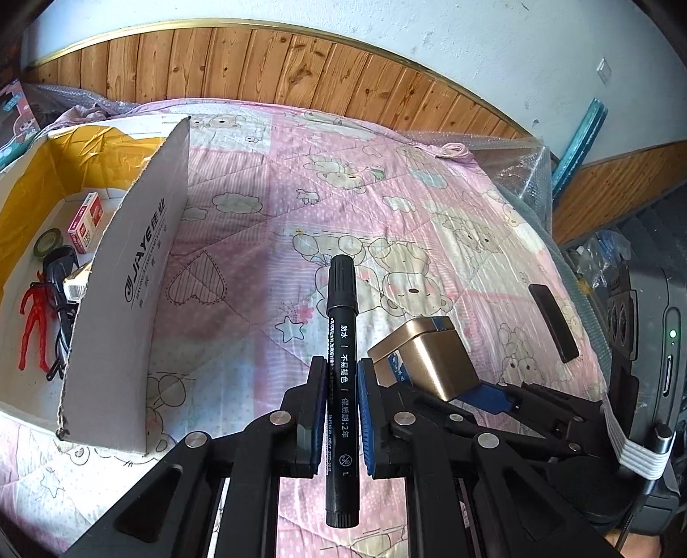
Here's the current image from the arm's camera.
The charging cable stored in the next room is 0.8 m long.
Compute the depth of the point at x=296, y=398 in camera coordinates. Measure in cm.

8.8cm

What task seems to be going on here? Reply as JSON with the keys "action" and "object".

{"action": "holding in gripper", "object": "black marker"}

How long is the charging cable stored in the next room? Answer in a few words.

0.8 m

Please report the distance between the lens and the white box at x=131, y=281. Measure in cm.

14.9cm

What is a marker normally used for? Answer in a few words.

Writing or drawing marks

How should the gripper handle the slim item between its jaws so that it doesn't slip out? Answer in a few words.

Keep a firm, steady grip

